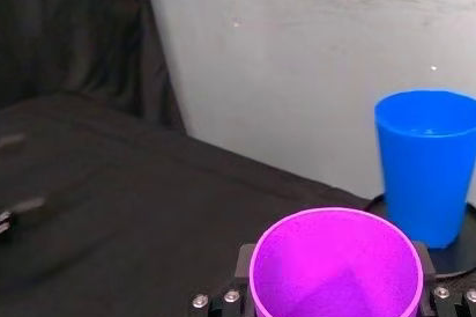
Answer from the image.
Any idea how wide the blue cup is in cm? A rough figure will do. 5
How long is the blue cup from one end to the other in cm? A rough figure will do. 10
